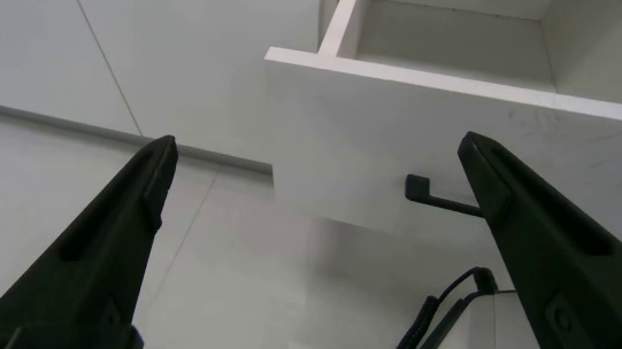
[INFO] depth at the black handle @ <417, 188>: 34 cm
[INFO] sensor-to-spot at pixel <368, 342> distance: 65 cm
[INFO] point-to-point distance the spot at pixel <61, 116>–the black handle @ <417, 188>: 82 cm
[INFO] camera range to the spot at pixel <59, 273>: 7 cm
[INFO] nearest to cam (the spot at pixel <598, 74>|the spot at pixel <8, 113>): The spot at pixel <598, 74>
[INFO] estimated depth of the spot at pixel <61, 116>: 82 cm
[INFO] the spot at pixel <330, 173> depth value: 37 cm
